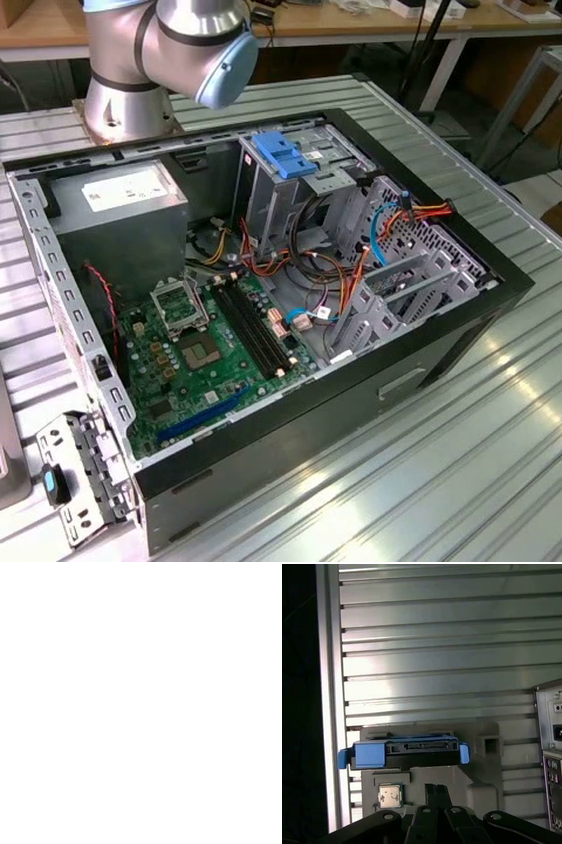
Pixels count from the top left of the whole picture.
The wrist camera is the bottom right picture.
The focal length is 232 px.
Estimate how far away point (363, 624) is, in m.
0.37
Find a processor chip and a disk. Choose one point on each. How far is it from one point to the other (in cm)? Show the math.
Processor chip: at (390, 796), depth ~ 33.9 cm
Disk: at (405, 752), depth ~ 21.0 cm
Gap in the image plane ~ 9.6 cm
Depth gap = 33.9 - 21.0 = 12.9 cm
Straight-line distance = sqrt(gap in the image plane**2 + depth gap**2) = sqrt(9.6**2 + 12.9**2) = 16.1 cm
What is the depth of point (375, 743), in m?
0.21
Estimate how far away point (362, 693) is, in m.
0.37
